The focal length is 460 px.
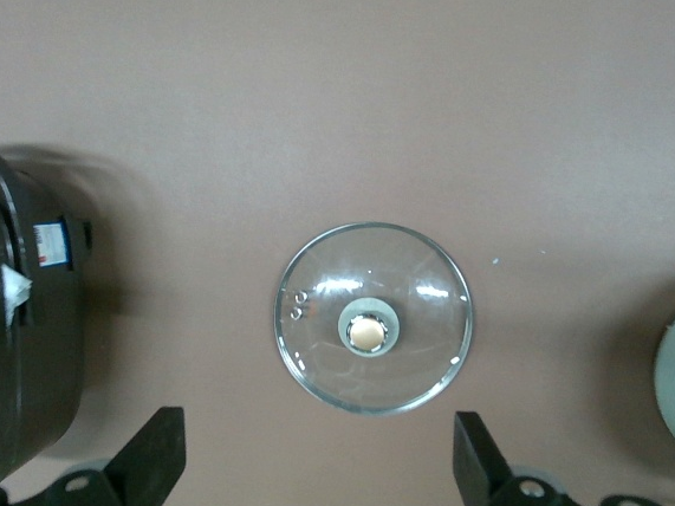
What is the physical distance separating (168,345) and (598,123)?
0.582 m

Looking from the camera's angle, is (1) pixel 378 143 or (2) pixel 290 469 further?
(2) pixel 290 469

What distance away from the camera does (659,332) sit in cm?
52.0

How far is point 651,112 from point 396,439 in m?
0.482

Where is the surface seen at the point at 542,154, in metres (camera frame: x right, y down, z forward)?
(0.233, -0.112, 0.516)

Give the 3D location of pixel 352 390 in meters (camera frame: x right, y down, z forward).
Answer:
(0.019, 0.172, 0.568)

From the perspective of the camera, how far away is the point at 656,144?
50.1 cm

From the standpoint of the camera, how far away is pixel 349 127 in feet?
1.765

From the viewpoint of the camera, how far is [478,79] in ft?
1.694

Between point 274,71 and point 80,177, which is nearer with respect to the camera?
point 274,71

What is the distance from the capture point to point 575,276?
52.5 centimetres

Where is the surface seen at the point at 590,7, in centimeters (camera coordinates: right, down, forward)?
(27.7, -26.8, 49.6)

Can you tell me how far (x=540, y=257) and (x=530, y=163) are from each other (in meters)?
0.109

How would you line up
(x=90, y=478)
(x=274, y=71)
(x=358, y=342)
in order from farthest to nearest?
(x=274, y=71) → (x=358, y=342) → (x=90, y=478)

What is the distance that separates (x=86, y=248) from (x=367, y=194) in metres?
0.353

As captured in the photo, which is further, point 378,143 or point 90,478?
point 378,143

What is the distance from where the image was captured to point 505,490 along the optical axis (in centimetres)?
10.5

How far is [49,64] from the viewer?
0.571 meters

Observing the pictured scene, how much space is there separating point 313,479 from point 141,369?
0.267 m

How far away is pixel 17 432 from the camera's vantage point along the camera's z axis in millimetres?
464

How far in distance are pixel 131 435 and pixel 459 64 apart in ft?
2.047

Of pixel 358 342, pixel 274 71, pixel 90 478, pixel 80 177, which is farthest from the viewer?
pixel 80 177

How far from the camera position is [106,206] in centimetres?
58.2
